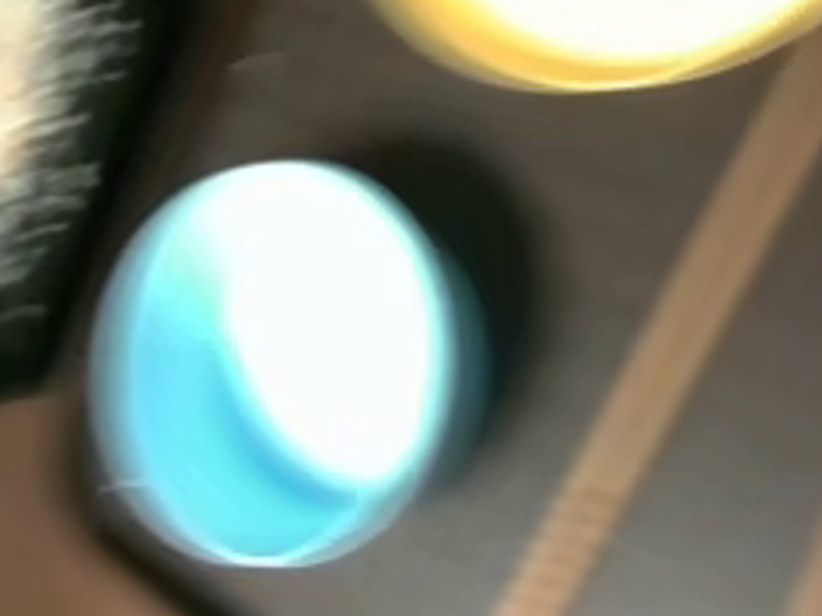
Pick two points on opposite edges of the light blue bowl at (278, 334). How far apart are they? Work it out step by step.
True span ≈ 12.6 cm
Opposite edges: (279, 162), (279, 565)
Span in the image = 565 - 162 = 403 px
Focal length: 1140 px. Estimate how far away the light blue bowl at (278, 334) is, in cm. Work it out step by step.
Distance = focal length × true span / span in the image = 1140 × 12.6 / 403 = 35.6 cm
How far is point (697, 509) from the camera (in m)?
0.313
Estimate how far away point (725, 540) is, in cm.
30.8
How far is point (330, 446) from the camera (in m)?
0.377
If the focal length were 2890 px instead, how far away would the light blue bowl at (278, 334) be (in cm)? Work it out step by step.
Distance = focal length × true span / span in the image = 2890 × 12.6 / 403 = 90.4 cm
